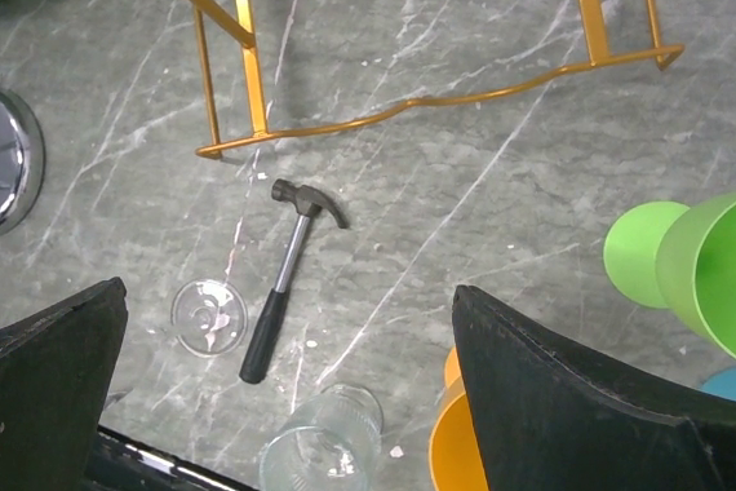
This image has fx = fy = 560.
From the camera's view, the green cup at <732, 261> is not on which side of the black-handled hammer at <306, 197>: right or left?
left
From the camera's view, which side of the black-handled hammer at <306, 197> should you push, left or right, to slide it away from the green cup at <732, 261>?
right
